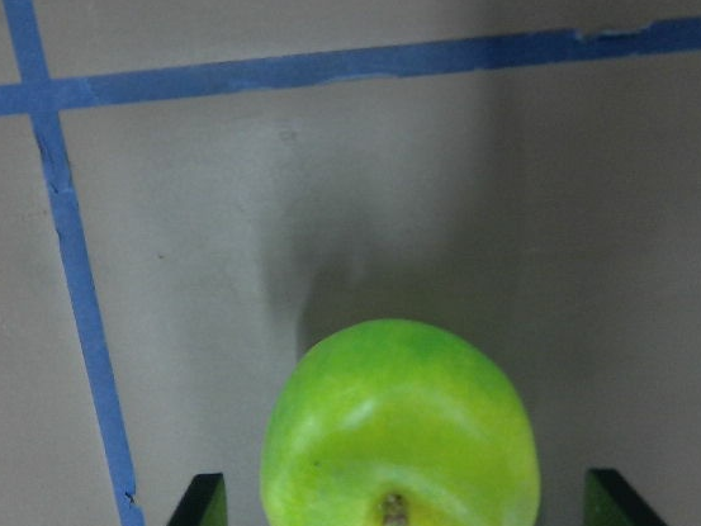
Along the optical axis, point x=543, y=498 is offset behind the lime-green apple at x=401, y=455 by 2.7 inches.
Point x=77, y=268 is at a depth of 8.2 inches.
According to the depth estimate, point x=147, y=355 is 8.4 inches from the camera.
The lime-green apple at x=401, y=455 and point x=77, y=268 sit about 5.2 inches from each other.
